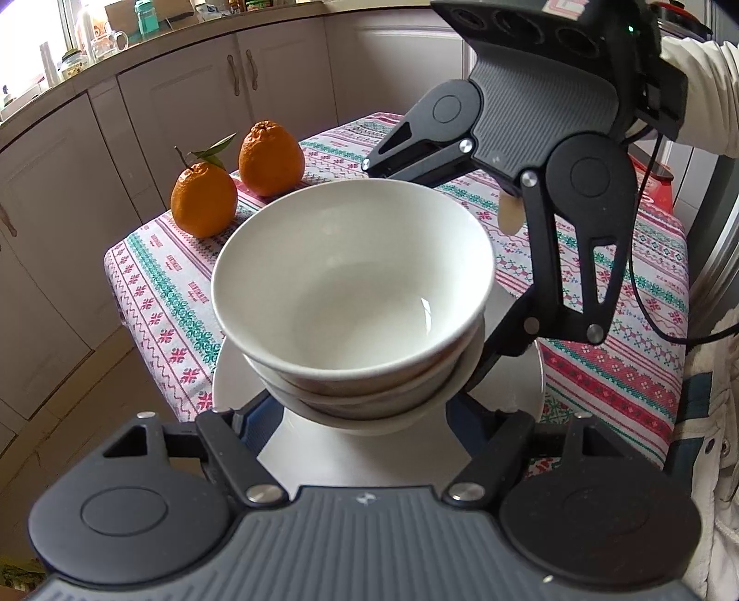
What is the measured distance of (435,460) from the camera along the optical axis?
17.0 centimetres

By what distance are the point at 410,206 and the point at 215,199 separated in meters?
0.255

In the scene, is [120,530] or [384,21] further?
[384,21]

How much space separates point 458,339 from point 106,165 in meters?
0.992

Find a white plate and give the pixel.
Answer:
[517,388]

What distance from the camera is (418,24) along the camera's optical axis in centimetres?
75.2

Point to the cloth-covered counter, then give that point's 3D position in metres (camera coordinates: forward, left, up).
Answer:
(153, 296), at (0.294, 0.211, 0.015)

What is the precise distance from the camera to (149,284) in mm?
307

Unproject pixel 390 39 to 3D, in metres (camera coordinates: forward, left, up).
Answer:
(0.845, -0.078, 0.864)

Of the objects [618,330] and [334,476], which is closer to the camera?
[334,476]

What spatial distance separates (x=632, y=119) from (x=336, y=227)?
0.153 m

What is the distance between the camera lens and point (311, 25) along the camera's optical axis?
2.907 ft

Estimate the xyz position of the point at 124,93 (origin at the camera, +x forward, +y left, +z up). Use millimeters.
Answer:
(590, 629, 564)

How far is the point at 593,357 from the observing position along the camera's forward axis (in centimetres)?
21.6

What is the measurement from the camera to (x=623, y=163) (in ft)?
0.334

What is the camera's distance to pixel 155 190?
82.1 centimetres

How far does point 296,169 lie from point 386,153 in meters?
0.230

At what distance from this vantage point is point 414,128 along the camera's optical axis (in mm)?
174

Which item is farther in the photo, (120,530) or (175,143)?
(175,143)
